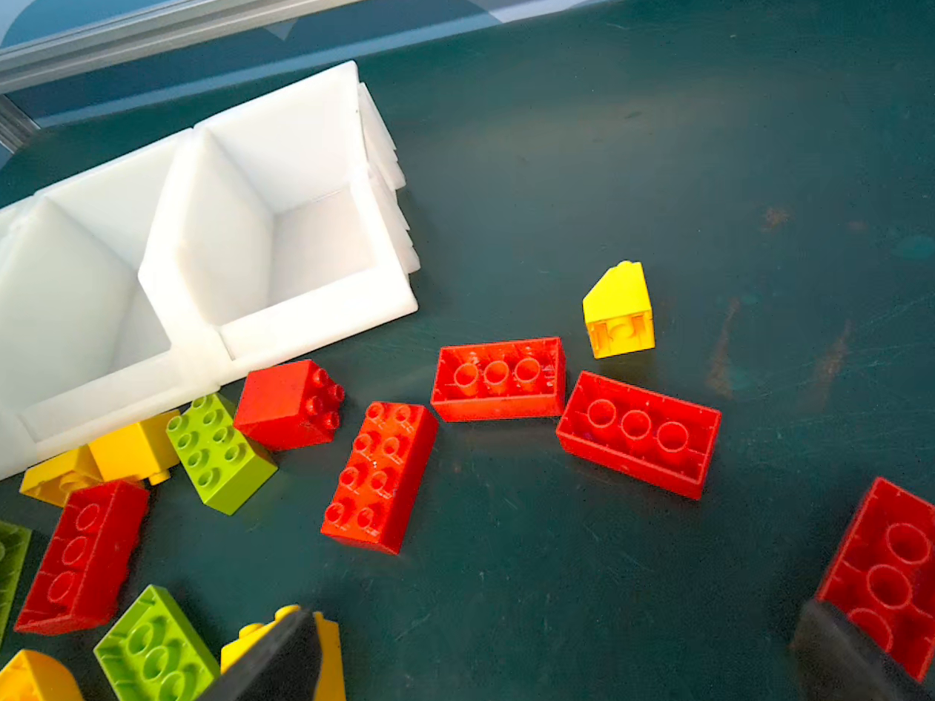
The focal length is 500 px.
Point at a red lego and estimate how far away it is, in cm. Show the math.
Location: (651, 435)
Endpoints: (564, 412), (711, 456)
Size in the image = sqrt((711 - 564)^2 + (456 - 412)^2) = 153 px
True size ≈ 6.5 cm
Depth = focal length * true size / size in the image = 500 * 6.5 / 153 = 21.2 cm
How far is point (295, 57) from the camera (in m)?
0.545
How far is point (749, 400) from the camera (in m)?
0.234
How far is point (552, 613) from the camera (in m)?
0.206
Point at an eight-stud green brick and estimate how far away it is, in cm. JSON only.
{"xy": [231, 466], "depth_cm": 26.2}
